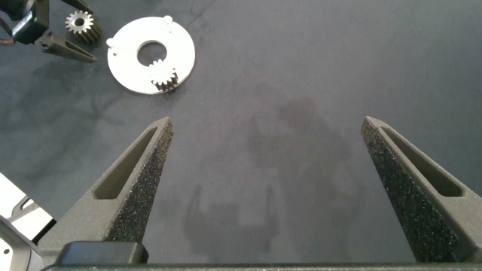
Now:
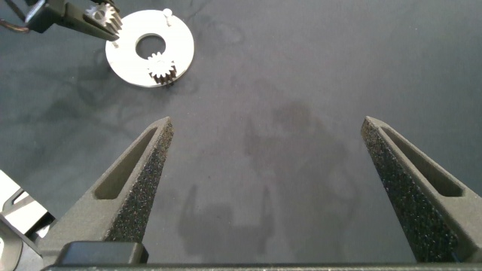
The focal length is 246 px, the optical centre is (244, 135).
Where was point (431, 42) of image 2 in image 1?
[434, 41]
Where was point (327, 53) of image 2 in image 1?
[329, 56]
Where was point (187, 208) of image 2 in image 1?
[191, 214]
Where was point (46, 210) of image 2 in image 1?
[50, 216]
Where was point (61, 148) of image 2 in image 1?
[66, 157]
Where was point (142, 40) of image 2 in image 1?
[144, 47]
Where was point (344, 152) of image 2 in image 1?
[347, 155]
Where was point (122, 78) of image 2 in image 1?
[124, 86]
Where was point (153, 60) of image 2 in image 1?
[154, 67]
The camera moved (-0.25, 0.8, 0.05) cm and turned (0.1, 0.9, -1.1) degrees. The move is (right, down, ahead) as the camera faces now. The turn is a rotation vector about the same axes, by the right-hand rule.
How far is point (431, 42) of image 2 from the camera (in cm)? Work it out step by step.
Same point in image 1: (434, 41)
Lens distortion: small
Corrected for the turn = (434, 41) rotated by (-0.1, -0.9, 1.1) degrees = (430, 46)
Shift in y = 46 - 42 = 4 px, too small to triangulate
Estimated depth ≈ 45.7 cm
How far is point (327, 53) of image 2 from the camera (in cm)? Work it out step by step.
Same point in image 1: (329, 56)
Lens distortion: small
Corrected for the turn = (329, 56) rotated by (-0.1, -0.9, 1.1) degrees = (326, 58)
Shift in y = 58 - 53 = 5 px, too small to triangulate
Estimated depth ≈ 43.0 cm
